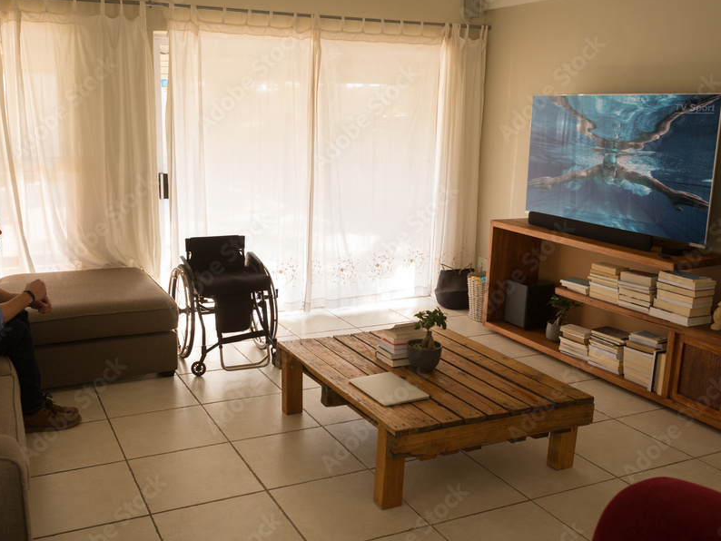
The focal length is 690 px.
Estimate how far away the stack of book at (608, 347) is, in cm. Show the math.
Opposite edges: (611, 327), (604, 369)
Physical size ≈ 24.0 cm
Apparent size = sqrt((611 - 604)^2 + (369 - 327)^2) = 43 px
Distance = focal length * physical size / apparent size = 690 * 24.0 / 43 = 385.1 cm
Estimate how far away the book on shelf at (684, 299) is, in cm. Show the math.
Opposite edges: (655, 295), (711, 303)
Physical size ≈ 27.9 cm
Apparent size = sqrt((711 - 655)^2 + (303 - 295)^2) = 57 px
Distance = focal length * physical size / apparent size = 690 * 27.9 / 57 = 337.7 cm
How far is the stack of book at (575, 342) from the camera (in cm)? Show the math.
Opposite edges: (575, 324), (575, 356)
Physical size ≈ 18.9 cm
Apparent size = 356 - 324 = 32 px
Distance = focal length * physical size / apparent size = 690 * 18.9 / 32 = 407.5 cm
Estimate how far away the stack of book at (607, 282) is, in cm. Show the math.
Opposite edges: (607, 263), (601, 299)
Physical size ≈ 20.8 cm
Apparent size = sqrt((607 - 601)^2 + (299 - 263)^2) = 36 px
Distance = focal length * physical size / apparent size = 690 * 20.8 / 36 = 398.7 cm
